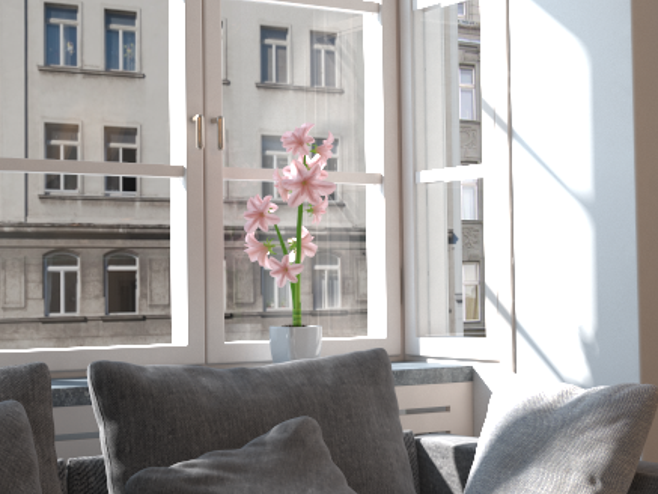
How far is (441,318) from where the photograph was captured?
102 feet

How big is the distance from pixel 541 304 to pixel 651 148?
53cm

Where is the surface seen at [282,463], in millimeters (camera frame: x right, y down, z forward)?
(-102, 468, 2891)

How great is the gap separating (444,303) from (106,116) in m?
25.5

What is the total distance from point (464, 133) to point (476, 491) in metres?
54.6

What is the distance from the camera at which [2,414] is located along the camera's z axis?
8.67 ft

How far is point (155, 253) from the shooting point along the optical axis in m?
52.6

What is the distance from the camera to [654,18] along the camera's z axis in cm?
341

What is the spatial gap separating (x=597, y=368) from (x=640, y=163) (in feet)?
1.76

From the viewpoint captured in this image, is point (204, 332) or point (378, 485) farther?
point (204, 332)

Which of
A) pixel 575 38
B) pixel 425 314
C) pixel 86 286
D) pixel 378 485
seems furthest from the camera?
pixel 86 286

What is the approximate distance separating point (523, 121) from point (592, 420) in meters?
1.12

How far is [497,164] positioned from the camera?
3.76 m

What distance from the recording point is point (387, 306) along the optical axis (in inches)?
161

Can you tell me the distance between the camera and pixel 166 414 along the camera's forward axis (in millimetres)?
2928

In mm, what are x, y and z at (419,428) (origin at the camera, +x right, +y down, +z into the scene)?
(251, 506, 3747)

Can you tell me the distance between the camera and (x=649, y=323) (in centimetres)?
337

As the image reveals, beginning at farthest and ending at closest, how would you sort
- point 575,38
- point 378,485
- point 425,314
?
1. point 425,314
2. point 575,38
3. point 378,485

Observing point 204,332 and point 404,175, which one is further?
point 404,175

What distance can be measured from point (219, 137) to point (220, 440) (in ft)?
3.48

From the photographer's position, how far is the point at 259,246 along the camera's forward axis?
3.74 meters

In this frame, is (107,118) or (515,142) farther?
(107,118)

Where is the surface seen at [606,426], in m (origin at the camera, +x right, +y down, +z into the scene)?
(0.57, 0.37, 2.80)
